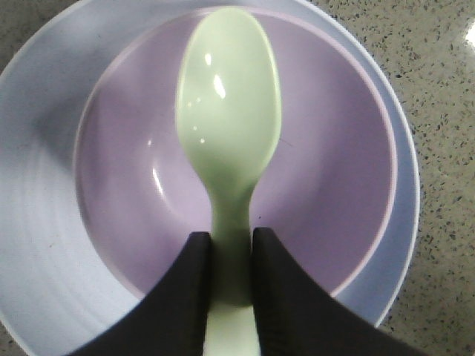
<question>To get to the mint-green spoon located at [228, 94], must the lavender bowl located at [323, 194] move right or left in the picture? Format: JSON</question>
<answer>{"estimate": "left"}</answer>
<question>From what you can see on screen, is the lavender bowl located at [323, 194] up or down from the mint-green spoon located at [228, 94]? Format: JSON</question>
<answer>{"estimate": "down"}</answer>
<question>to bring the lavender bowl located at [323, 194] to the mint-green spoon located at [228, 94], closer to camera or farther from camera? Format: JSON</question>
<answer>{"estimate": "closer"}</answer>
